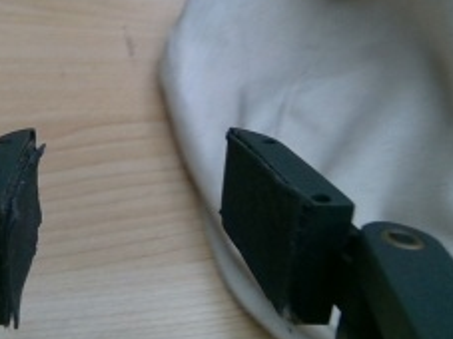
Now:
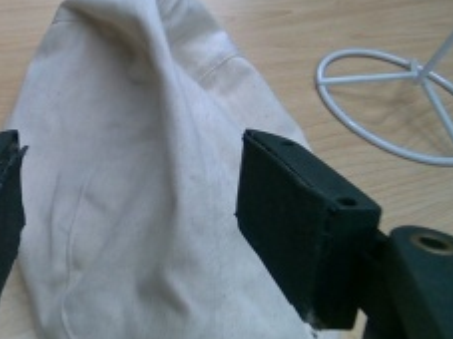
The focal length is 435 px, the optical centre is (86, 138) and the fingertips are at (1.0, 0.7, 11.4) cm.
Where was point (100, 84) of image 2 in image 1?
[292, 0]
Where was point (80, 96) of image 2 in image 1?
[266, 12]
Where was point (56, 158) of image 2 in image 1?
[236, 75]
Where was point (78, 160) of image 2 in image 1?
[267, 78]
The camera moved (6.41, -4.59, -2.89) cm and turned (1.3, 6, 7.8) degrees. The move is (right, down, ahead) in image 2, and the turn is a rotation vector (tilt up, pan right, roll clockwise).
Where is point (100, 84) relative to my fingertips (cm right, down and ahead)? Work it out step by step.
In image 1: (292, 0)
Lens distortion: small
Without the rotation = (292, 0) rotated by (-1.3, -6, -7.8) degrees = (219, -6)
Parallax in x = 219 − 100 = 119 px
Pixels from centre = 219 − 86 = 133 px
Depth = (focal length × move right − pixels from centre × move ahead) ÷ parallax = (435 × 6.41 − 133 × (-2.89)) ÷ 119 = (2788.35 − (-384.37)) ÷ 119 = 3172.72 ÷ 119 = 26.7 cm
Right of the camera = (x − centre x) × depth ÷ focal length = (100 − 86) × 26.7 ÷ 435 = 0.9 cm
Down from the camera = (y − centre y) × depth ÷ focal length = (84 − 138) × 26.7 ÷ 435 = -3.3 cm
From the fingertips = (right, down, depth) − fingertips = (0.9, -3.3, 26.7) − (1.0, 0.7, 11.4) = (-0.1, -4.0, 15.3) cm
Between the fingers? no
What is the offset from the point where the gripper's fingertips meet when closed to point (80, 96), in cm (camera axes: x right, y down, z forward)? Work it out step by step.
In image 1: (266, 12)
Lens distortion: small
Without the rotation = (266, 12) rotated by (-1.3, -6, -7.8) degrees = (197, 7)
Parallax in x = 197 − 80 = 117 px
Pixels from centre = 197 − 86 = 111 px
Depth = (focal length × move right − pixels from centre × move ahead) ÷ parallax = (435 × 6.41 − 111 × (-2.89)) ÷ 117 = (2788.35 − (-320.79)) ÷ 117 = 3109.14 ÷ 117 = 26.6 cm
Right of the camera = (x − centre x) × depth ÷ focal length = (80 − 86) × 26.6 ÷ 435 = -0.4 cm
Down from the camera = (y − centre y) × depth ÷ focal length = (96 − 138) × 26.6 ÷ 435 = -2.6 cm
From the fingertips = (right, down, depth) − fingertips = (-0.4, -2.6, 26.6) − (1.0, 0.7, 11.4) = (-1.4, -3.3, 15.2) cm
Between the fingers? no
